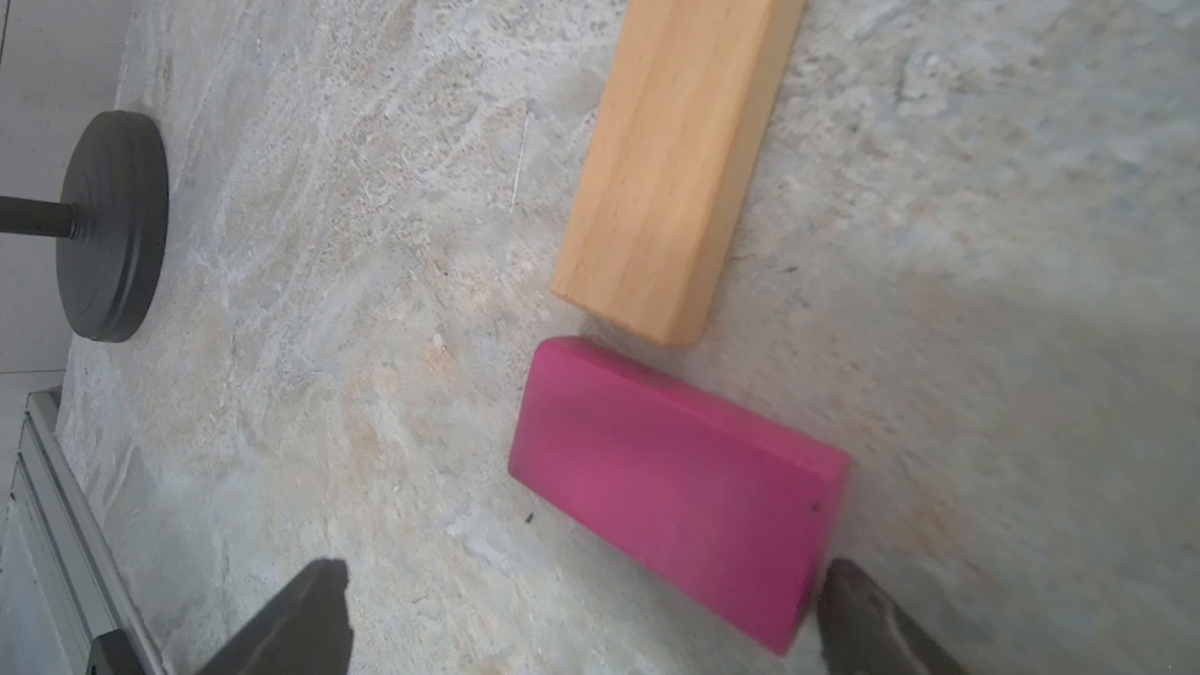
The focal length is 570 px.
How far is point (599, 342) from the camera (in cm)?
12.9
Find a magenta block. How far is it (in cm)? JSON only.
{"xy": [690, 479], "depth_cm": 9.9}
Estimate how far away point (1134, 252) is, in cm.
7.9
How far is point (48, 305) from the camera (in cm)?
40.0
